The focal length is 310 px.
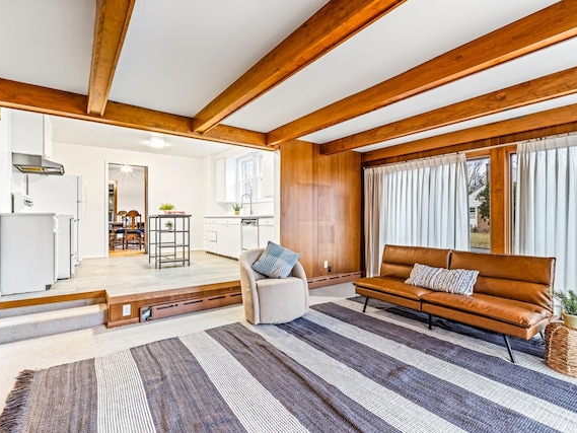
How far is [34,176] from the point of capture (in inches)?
200

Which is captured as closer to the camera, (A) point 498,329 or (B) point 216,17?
(B) point 216,17

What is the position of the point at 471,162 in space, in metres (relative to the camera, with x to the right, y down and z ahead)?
(2.70, -0.79, 4.51)

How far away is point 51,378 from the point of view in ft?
7.47

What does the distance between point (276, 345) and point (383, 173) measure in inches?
149

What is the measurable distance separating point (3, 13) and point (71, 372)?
98.0 inches

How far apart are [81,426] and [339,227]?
4.47 m

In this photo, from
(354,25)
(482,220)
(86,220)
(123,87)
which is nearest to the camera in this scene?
(354,25)

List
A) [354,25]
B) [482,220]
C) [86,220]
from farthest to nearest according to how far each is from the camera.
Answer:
[86,220] > [482,220] > [354,25]

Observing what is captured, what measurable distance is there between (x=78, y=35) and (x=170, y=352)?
256 centimetres

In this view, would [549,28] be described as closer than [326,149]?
Yes

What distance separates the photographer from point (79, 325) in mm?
3283

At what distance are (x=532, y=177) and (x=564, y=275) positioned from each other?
3.81 ft

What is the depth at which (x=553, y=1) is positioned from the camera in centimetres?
176

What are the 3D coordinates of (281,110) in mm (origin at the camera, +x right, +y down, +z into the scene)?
(-82, -1267, 3666)

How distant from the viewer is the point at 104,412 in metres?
1.89

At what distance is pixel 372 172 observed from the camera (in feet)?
18.8

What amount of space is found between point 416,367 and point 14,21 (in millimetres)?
3736

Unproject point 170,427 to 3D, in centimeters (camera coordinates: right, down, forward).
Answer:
(-66, 119, 174)

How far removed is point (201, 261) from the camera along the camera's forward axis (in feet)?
20.3

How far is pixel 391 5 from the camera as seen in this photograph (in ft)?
5.28

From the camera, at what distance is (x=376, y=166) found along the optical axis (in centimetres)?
567

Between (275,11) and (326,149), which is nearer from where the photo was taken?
(275,11)
